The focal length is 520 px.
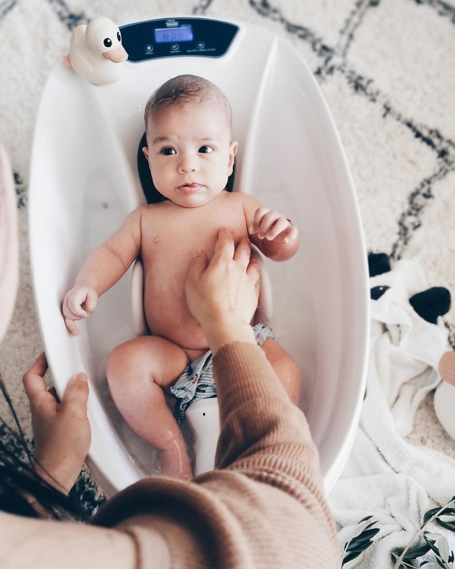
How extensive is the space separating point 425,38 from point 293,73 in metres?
0.63

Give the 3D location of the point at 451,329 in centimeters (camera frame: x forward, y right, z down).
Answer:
(116, 50, 10)

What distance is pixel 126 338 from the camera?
939mm

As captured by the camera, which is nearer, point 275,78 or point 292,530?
point 292,530

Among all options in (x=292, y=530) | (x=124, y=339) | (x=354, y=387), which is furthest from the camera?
(x=124, y=339)

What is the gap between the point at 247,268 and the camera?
0.84m

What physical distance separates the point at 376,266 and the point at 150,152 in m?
0.57

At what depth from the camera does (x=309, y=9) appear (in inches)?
56.4

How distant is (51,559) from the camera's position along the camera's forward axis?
343 millimetres

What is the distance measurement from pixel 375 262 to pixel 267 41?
520 millimetres

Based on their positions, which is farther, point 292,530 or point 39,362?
point 39,362

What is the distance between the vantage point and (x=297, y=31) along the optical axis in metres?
1.41

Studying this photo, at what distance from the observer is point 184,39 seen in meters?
1.02

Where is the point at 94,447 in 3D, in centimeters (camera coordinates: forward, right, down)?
(73, -18, 23)

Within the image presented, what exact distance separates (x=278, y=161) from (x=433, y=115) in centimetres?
56

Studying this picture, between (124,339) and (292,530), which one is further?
(124,339)

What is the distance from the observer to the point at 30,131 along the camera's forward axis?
4.18 ft

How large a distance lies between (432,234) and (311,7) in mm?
716

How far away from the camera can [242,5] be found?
4.68ft

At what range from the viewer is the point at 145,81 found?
1010 mm

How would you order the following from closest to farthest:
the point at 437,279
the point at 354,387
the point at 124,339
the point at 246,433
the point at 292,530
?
1. the point at 292,530
2. the point at 246,433
3. the point at 354,387
4. the point at 124,339
5. the point at 437,279

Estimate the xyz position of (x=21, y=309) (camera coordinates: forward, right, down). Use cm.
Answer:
(113, -45, 5)

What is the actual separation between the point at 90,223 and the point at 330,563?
29.1 inches
